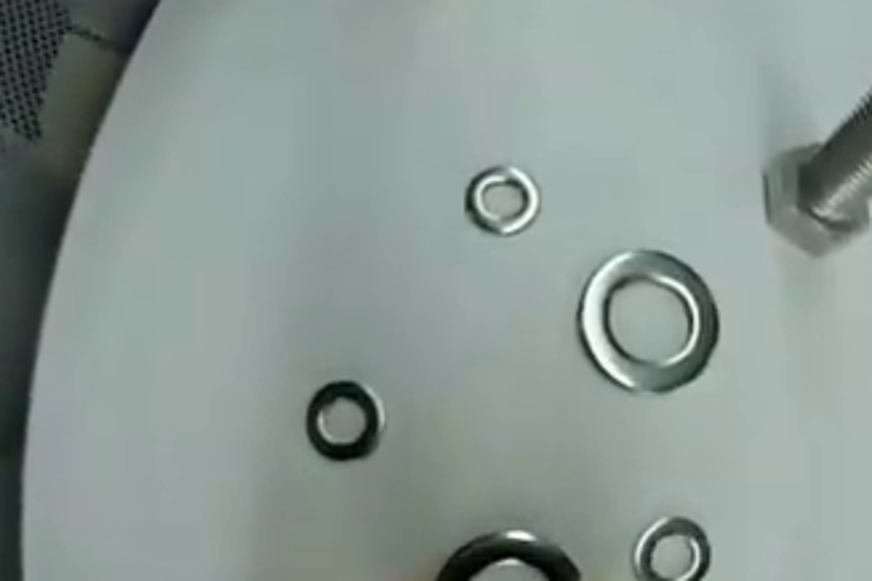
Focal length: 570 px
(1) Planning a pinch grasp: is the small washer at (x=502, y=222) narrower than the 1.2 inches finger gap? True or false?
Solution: True.
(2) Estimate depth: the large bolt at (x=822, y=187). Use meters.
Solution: Approximately 0.123 meters.
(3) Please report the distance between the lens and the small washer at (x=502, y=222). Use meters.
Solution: Approximately 0.142 meters.
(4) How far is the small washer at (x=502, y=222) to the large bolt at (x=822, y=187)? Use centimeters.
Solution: Approximately 8.6 centimeters.
